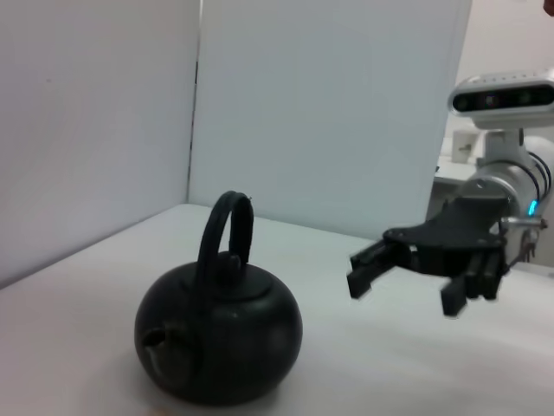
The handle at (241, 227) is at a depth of 44.3 cm.
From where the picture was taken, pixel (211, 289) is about 39.0 cm away.
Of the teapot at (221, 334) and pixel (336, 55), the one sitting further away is pixel (336, 55).
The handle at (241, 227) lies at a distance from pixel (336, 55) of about 44.2 cm.
